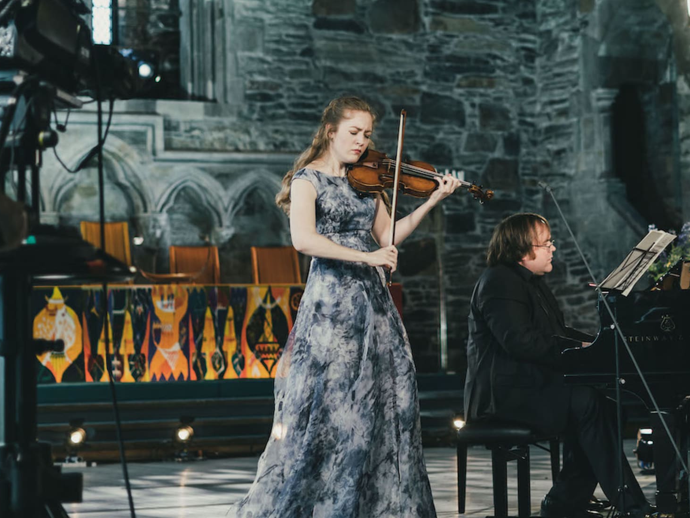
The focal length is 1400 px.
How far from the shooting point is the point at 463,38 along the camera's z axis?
12.8 metres

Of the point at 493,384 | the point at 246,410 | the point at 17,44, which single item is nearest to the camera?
the point at 17,44

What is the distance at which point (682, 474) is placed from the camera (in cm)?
494

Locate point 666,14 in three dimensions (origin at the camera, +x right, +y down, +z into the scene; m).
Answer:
(2.68, -2.05, 11.50)

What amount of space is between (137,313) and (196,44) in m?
3.01

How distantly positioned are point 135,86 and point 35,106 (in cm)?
37

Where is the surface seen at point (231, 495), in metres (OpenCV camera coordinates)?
(-0.53, 1.11, 6.68)

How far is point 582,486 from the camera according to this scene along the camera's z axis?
5.23 m

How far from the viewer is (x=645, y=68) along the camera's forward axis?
1223cm

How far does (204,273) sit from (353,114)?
23.9 feet

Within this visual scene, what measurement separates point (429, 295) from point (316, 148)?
8.08 meters

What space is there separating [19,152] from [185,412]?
715 centimetres

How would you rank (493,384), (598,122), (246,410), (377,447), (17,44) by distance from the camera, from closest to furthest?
(17,44)
(377,447)
(493,384)
(246,410)
(598,122)

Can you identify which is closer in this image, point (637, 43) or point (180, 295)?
point (180, 295)

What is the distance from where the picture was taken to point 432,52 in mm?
12711

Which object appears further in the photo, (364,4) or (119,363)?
(364,4)

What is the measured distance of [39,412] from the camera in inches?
348

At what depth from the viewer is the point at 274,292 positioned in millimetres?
10684

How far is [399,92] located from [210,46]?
1.72 meters

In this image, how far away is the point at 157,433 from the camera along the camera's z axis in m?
9.17

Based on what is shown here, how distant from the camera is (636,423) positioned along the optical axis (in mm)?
9512

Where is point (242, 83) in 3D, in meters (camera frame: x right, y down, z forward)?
(-0.86, -1.50, 12.09)
